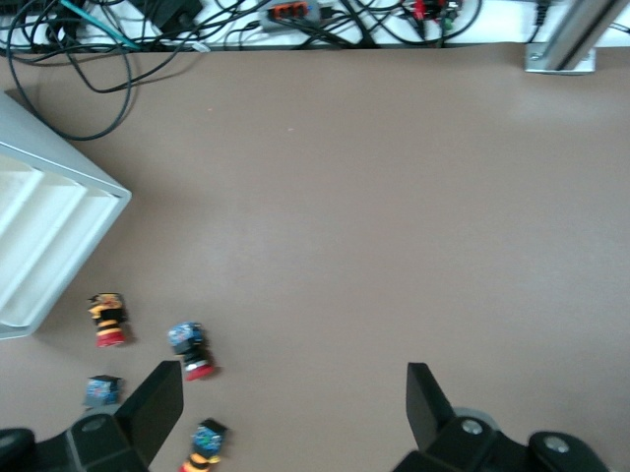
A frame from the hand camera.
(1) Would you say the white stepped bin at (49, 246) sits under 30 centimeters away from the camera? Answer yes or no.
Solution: No.
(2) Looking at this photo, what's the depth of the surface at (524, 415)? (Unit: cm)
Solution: 46.4
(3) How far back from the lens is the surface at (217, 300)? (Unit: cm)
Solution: 56.0
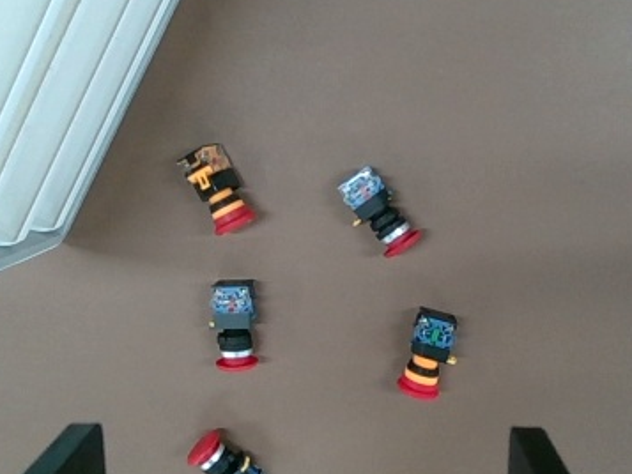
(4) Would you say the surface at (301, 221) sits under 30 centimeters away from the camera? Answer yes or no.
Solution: No.
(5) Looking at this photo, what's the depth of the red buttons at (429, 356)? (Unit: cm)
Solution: 60.7
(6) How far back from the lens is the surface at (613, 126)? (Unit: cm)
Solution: 58.3
